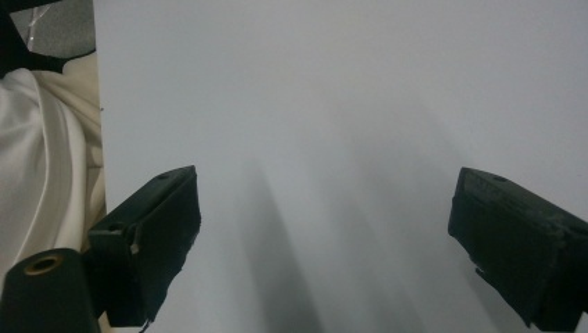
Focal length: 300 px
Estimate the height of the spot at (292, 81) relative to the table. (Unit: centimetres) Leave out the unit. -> 0.0
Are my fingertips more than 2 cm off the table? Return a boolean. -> true
